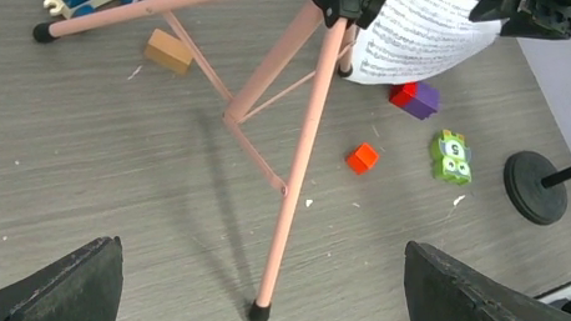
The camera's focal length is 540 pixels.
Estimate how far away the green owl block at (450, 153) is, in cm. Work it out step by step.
Real size: about 7.3 cm
Edges: (450, 131), (452, 182)
Size in the image = sqrt((452 - 450)^2 + (182 - 131)^2) = 51 px
Depth = focal length * real size / size in the image = 540 * 7.3 / 51 = 77.3 cm
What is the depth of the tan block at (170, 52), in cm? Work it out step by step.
Real size: about 5.0 cm
Edges: (148, 41), (190, 62)
Size in the image = sqrt((190 - 148)^2 + (62 - 41)^2) = 47 px
Depth = focal length * real size / size in the image = 540 * 5.0 / 47 = 57.4 cm
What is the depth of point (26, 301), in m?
0.09
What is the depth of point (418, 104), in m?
0.72
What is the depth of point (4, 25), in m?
0.55
